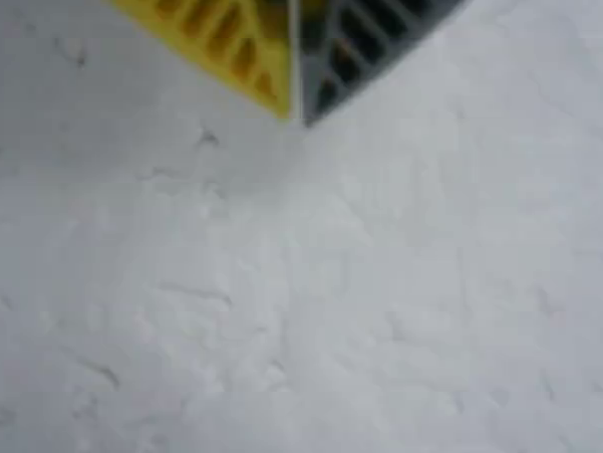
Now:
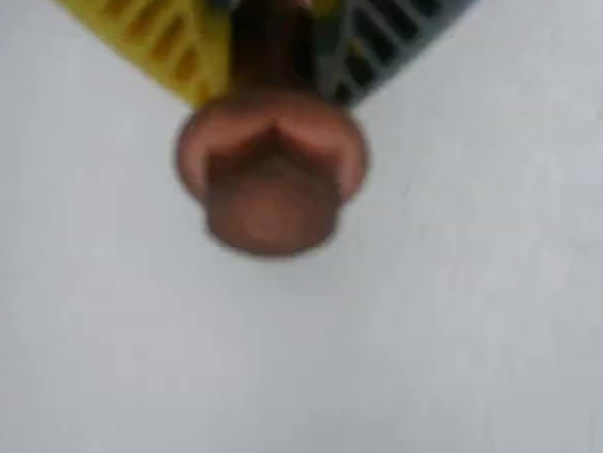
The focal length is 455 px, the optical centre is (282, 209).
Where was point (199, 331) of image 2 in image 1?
[409, 267]
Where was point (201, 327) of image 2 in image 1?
[413, 262]
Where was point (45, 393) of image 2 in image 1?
[164, 296]
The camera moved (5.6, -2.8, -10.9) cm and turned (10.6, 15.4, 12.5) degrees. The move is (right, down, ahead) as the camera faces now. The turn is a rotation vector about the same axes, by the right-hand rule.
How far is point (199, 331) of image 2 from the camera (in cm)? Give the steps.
Match in image 1: (409, 267)
Lens distortion: small
Corrected for the turn = (409, 267) rotated by (-10.6, -15.4, -12.5) degrees = (305, 335)
Shift in x = 305 - 199 = 106 px
Pixels from centre = 305 - 282 = 23 px
Depth = (focal length * move right - pixels from centre * move ahead) / shift = (455 * 5.6 - 23 * (-10.9)) / 106 = (2548 - (-250.7)) / 106 = 2798.7 / 106 = 26.4 cm
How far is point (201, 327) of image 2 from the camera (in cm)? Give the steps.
Match in image 1: (413, 262)
Lens distortion: small
Corrected for the turn = (413, 262) rotated by (-10.6, -15.4, -12.5) degrees = (307, 329)
Shift in x = 307 - 201 = 106 px
Pixels from centre = 307 - 282 = 25 px
Depth = (focal length * move right - pixels from centre * move ahead) / shift = (455 * 5.6 - 25 * (-10.9)) / 106 = (2548 - (-272.5)) / 106 = 2820.5 / 106 = 26.6 cm
